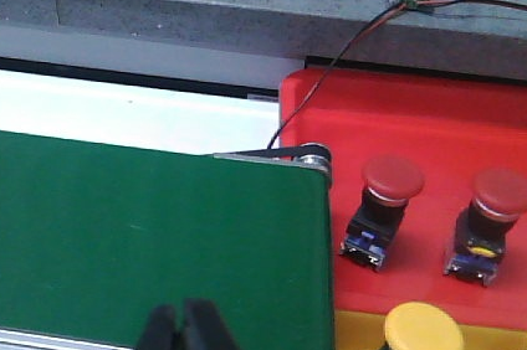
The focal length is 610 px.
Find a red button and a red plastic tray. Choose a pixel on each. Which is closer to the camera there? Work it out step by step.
Red button: at (392, 176), depth ≈ 38.3 cm
Red plastic tray: at (458, 127), depth ≈ 53.8 cm
Depths: 38.3 < 53.8
Answer: red button
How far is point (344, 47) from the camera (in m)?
0.500
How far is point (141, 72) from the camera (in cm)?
58.1
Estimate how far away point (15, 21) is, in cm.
54.2
